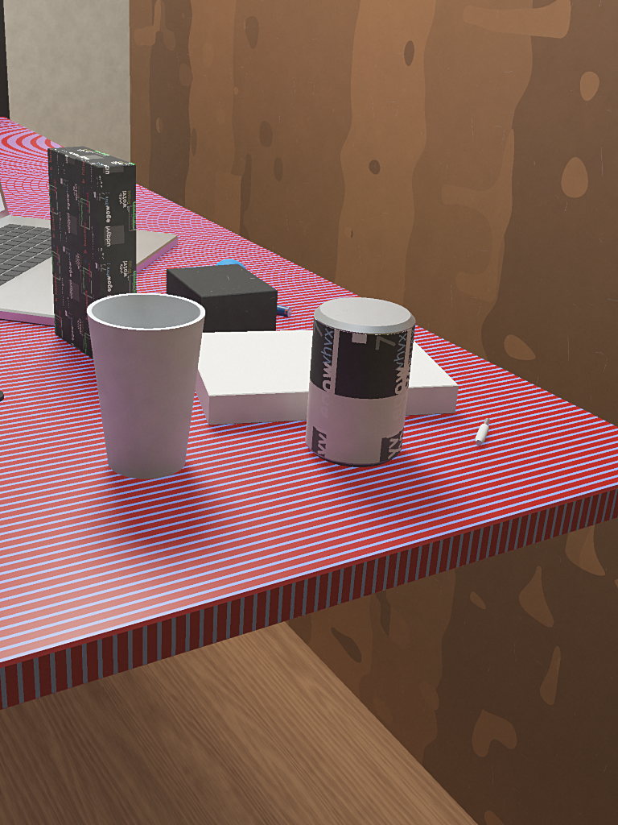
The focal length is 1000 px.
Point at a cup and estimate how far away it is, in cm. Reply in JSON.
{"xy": [146, 379], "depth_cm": 66.5}
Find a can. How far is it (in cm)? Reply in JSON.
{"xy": [359, 380], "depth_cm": 70.9}
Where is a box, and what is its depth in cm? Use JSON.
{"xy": [226, 297], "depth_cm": 95.6}
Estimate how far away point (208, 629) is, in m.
0.58
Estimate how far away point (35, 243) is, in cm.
120.2
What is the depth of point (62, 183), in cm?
87.8
